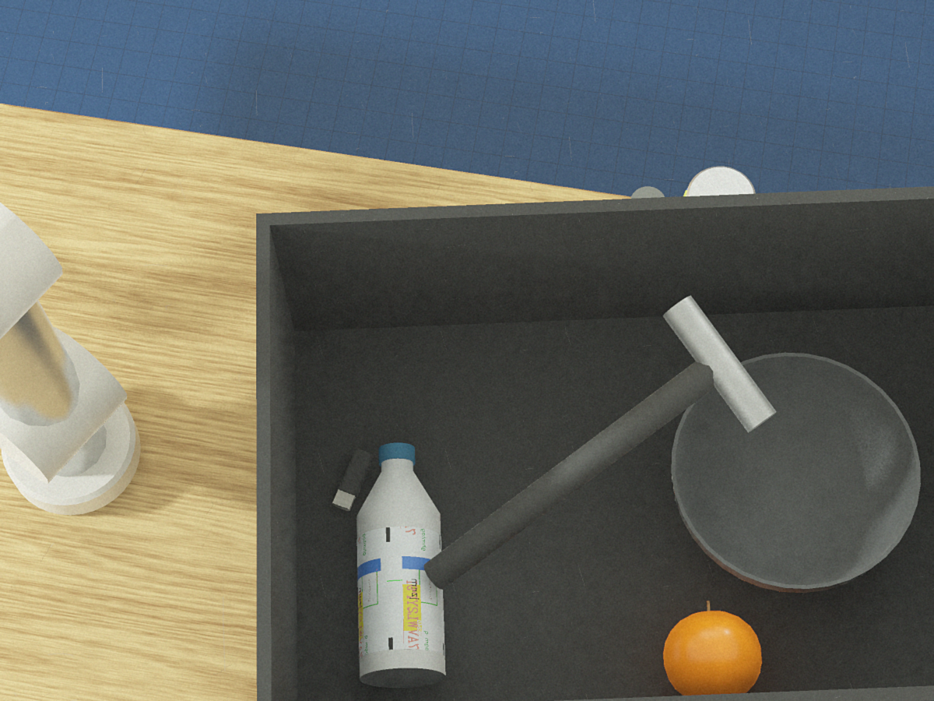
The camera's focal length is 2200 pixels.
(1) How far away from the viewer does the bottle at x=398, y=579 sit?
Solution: Estimated at 174 centimetres.
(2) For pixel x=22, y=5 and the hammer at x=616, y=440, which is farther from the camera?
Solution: Pixel x=22, y=5 is deeper.
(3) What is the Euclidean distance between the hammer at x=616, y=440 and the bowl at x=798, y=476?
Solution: That's roughly 22 centimetres.
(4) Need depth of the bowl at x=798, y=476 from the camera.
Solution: Depth: 184 centimetres.
